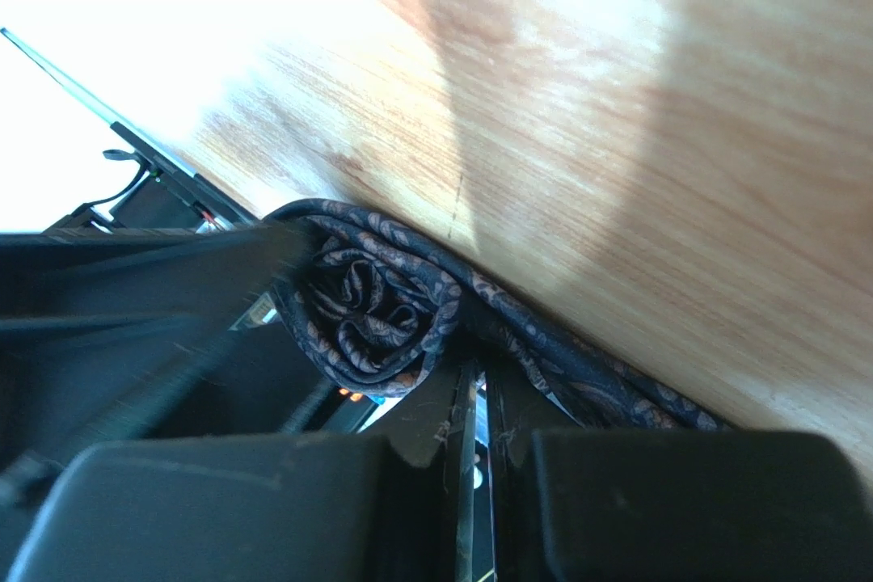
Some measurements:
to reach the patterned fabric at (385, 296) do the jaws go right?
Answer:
No
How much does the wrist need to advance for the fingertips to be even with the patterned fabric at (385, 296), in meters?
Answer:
0.006 meters or so.
